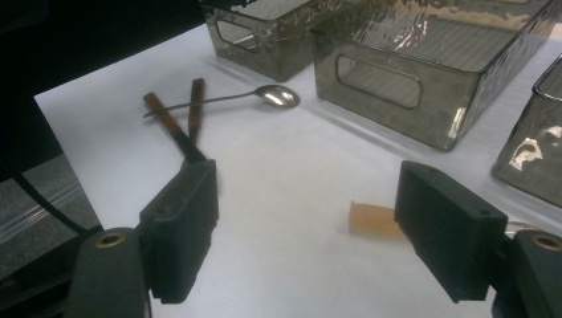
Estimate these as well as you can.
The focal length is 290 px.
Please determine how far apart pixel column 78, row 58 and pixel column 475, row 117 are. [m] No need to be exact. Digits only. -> 1.27
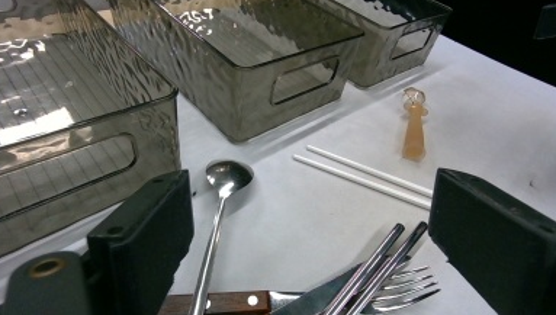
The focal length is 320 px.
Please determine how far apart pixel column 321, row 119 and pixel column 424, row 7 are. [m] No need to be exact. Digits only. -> 0.25
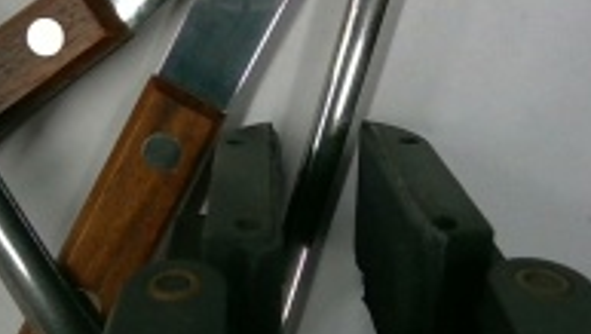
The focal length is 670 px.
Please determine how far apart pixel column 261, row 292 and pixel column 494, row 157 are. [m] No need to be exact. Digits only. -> 0.06
